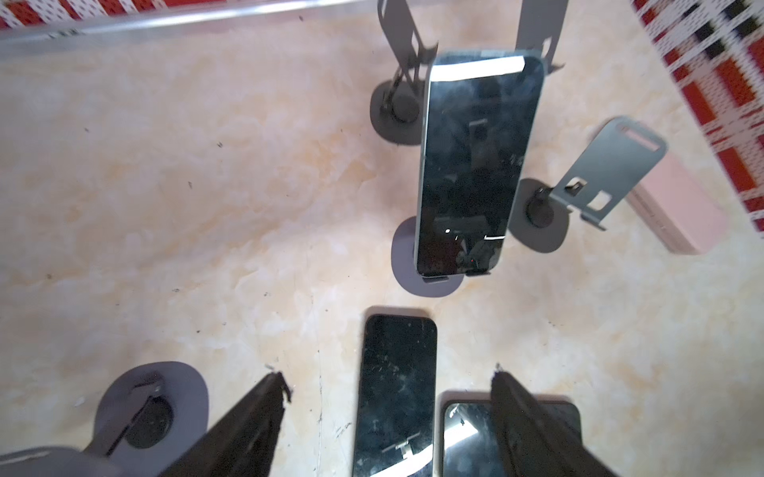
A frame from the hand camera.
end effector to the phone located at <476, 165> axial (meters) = 0.115
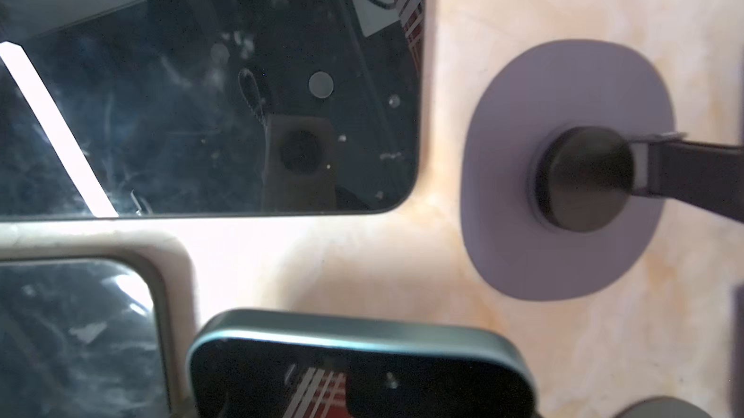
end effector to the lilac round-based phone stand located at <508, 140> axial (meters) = 0.039
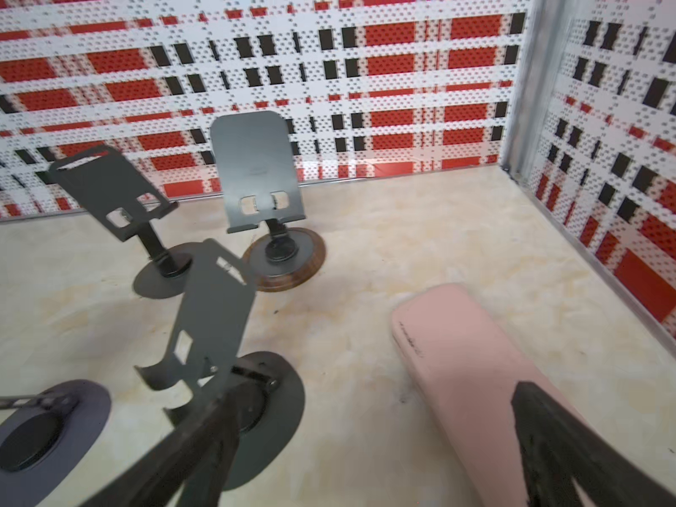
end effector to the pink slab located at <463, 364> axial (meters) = 0.072
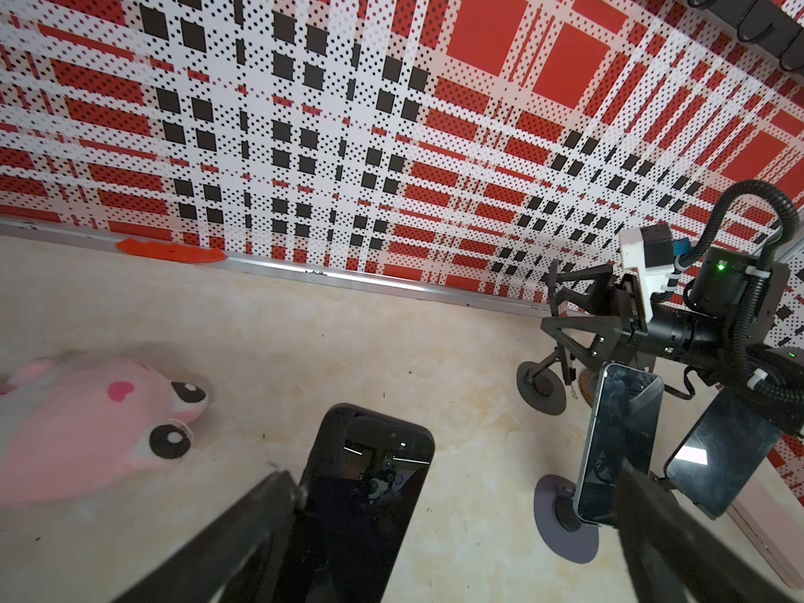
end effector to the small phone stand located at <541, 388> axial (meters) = 0.333
